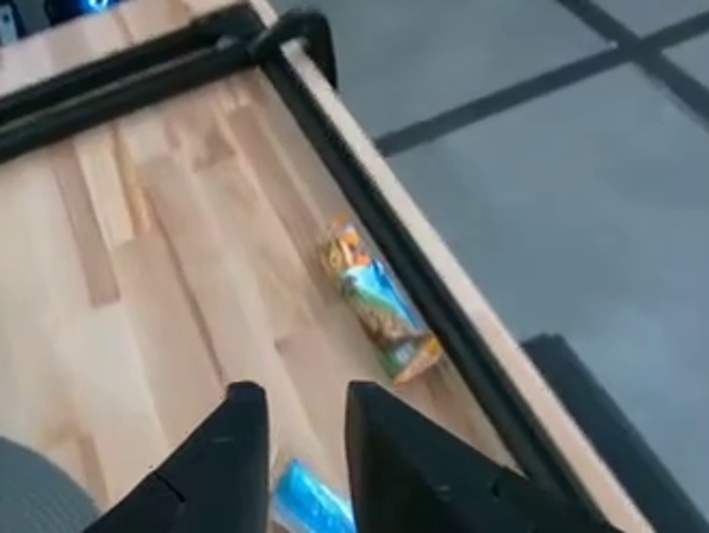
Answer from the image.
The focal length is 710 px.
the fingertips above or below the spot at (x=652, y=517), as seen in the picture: above
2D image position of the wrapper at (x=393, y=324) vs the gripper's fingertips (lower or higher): higher
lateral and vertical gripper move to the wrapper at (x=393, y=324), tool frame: right 7.6 cm and down 11.4 cm
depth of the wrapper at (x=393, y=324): 43.7 cm
